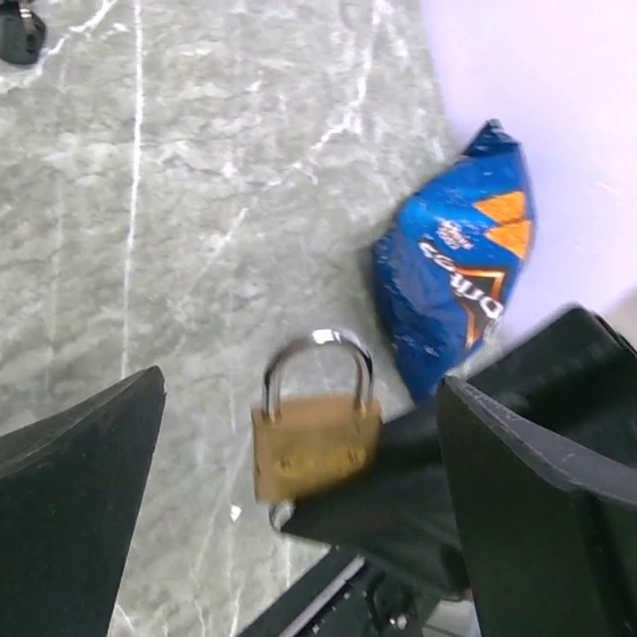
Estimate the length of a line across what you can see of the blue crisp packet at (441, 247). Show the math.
True size ≈ 13.8 cm
Endpoints: (402, 209), (504, 308)
Size in the image = √((504 - 402)² + (308 - 209)²) = 142 px
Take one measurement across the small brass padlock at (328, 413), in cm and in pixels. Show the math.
True size ≈ 3.7 cm
Endpoints: (251, 418), (379, 411)
Size in the image = √((379 - 251)² + (418 - 411)²) = 128 px
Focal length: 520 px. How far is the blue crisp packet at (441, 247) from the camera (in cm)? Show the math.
Depth = focal length · true size / size in the image = 520 · 13.8 / 142 = 50.5 cm
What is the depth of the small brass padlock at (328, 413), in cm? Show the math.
Depth = focal length · true size / size in the image = 520 · 3.7 / 128 = 15.0 cm
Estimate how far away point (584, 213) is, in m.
0.582
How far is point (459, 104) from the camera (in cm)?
62.3
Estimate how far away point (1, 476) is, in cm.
7.5
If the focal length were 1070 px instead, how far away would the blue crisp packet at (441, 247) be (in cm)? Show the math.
Depth = focal length · true size / size in the image = 1070 · 13.8 / 142 = 104.0 cm
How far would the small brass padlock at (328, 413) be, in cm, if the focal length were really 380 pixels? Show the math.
Depth = focal length · true size / size in the image = 380 · 3.7 / 128 = 11.0 cm
